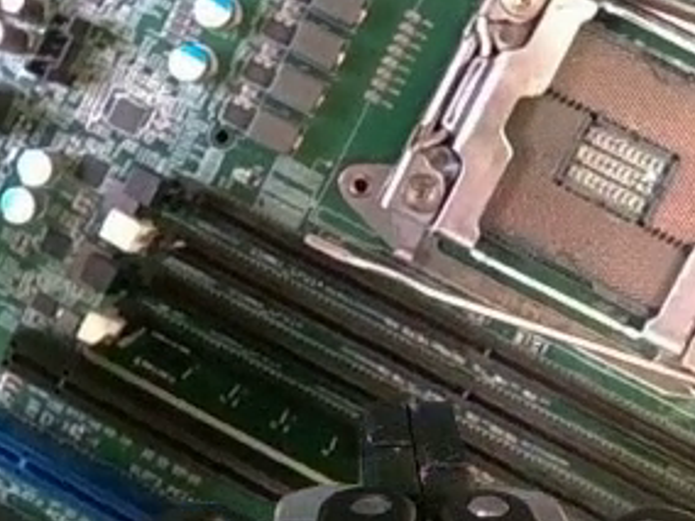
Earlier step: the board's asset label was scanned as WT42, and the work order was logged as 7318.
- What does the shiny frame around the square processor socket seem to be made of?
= Silver-coloured metal
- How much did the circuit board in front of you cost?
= I can't tell the price of the board from this photo.
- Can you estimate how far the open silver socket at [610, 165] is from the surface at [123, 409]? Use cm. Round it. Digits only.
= 12
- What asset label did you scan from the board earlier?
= WT42
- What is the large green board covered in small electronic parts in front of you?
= It is a computer motherboard.
